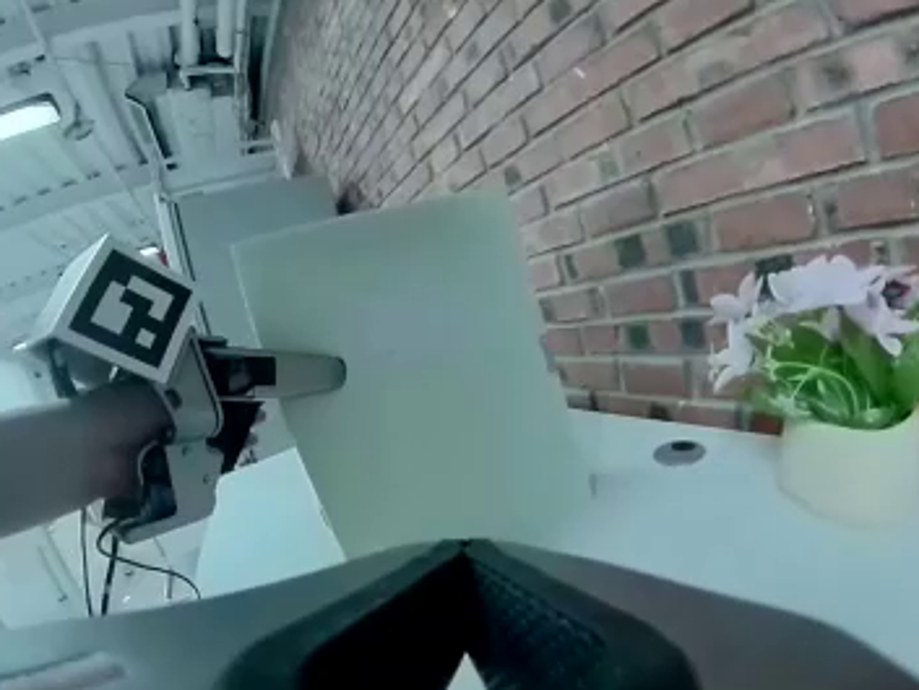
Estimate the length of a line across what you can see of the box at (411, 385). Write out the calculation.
Physical size: about 22.7 cm
Edge pixels: (288, 421), (543, 347)
Size in pixels = sqrt((543 - 288)^2 + (421 - 347)^2) = 266 px
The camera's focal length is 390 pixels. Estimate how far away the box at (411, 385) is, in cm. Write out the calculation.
Depth = focal length * physical size / size in pixels = 390 * 22.7 / 266 = 33.3 cm
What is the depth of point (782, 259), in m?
0.336
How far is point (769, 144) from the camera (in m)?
0.309
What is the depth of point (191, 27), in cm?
130.4
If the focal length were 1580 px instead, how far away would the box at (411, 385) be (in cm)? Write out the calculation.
Depth = focal length * physical size / size in pixels = 1580 * 22.7 / 266 = 134.8 cm
